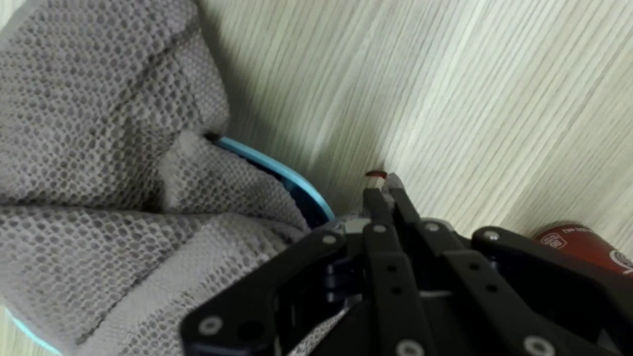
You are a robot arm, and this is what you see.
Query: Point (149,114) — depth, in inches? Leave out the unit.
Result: 6.8
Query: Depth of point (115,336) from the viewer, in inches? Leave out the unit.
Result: 7.0
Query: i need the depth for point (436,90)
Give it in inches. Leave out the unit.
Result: 8.0
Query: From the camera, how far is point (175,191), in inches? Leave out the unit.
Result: 7.0
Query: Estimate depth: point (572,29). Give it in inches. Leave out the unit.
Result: 7.6
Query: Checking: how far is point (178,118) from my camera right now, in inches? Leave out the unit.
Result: 7.0
